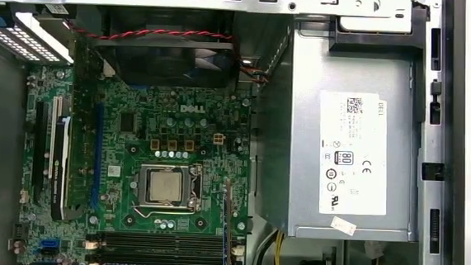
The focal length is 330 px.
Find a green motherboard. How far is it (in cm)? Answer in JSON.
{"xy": [154, 154], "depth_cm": 34.9}
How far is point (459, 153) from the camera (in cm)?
19.1
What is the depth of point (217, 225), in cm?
34.5
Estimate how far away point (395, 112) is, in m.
0.209
